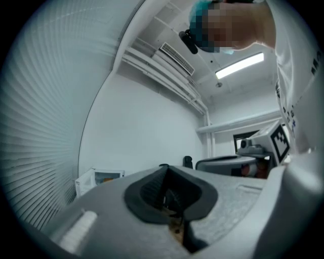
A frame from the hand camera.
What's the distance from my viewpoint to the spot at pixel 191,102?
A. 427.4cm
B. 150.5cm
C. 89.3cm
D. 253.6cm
D
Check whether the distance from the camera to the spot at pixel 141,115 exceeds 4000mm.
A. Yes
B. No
B
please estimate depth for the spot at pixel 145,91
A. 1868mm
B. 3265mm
A
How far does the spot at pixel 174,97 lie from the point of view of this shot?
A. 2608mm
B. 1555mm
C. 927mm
A
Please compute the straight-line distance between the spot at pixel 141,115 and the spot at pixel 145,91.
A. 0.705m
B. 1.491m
A
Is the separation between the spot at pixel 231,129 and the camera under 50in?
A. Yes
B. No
B
